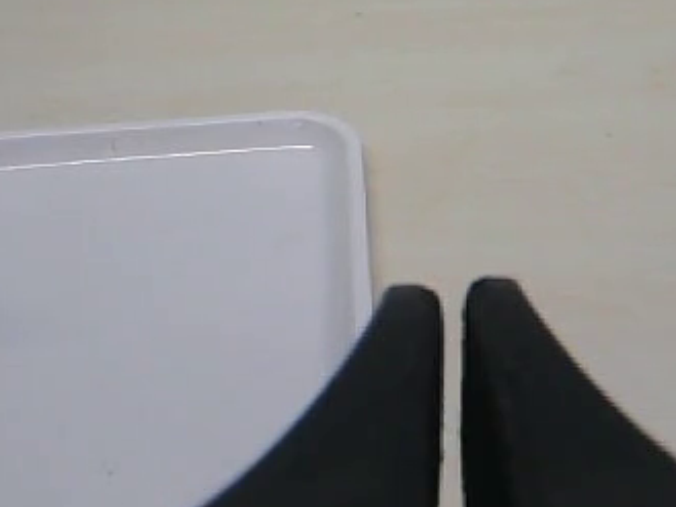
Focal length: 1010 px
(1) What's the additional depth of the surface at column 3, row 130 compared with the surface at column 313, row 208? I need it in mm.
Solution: about 70 mm
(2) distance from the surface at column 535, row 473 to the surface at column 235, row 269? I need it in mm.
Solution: about 330 mm
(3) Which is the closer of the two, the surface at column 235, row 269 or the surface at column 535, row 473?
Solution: the surface at column 535, row 473
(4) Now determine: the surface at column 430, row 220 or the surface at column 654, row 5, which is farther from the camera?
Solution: the surface at column 654, row 5
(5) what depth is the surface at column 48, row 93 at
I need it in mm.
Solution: about 517 mm
